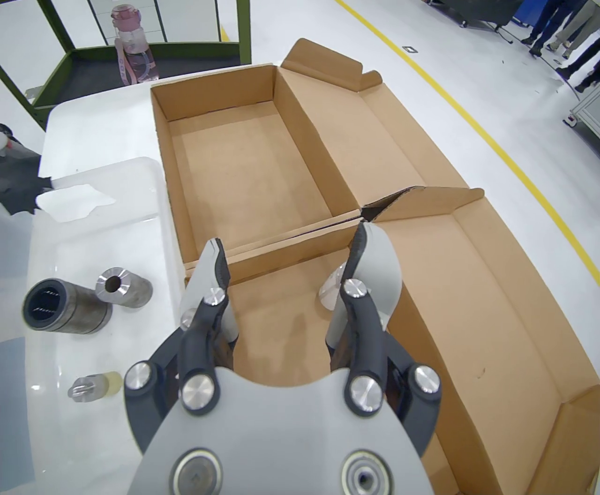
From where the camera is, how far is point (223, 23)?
5.830ft

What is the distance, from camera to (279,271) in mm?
300

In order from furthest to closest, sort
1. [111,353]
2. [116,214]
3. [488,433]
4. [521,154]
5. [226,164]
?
[521,154] > [226,164] > [116,214] > [111,353] > [488,433]

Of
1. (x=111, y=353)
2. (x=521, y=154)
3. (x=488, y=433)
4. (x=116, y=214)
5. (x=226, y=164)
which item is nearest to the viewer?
(x=488, y=433)

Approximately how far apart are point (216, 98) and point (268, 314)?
38.0 cm

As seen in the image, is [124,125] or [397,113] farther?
[397,113]

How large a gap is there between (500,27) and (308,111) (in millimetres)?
4336

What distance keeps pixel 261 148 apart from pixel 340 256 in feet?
0.748

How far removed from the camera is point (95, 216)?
28.5 cm

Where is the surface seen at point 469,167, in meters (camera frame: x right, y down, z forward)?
(1.053, -0.419, 1.257)

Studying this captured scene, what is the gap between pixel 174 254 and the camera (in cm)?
20.7

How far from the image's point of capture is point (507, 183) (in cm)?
125.2

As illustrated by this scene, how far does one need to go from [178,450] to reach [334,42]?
2.339 m

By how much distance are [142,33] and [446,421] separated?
1102 millimetres

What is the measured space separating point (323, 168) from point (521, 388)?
36.6 centimetres

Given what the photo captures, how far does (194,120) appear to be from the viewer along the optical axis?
40.2 centimetres

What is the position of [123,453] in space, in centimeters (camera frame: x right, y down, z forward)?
(-17.8, 22.8, 21.5)

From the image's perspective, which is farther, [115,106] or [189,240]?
[115,106]

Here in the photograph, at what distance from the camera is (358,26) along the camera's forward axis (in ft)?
6.215

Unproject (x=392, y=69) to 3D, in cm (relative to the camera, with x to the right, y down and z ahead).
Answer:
(76.7, -128.7, 161.8)

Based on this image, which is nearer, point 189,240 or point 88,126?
point 189,240

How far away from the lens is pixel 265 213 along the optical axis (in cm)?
33.3

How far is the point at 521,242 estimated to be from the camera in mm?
1074
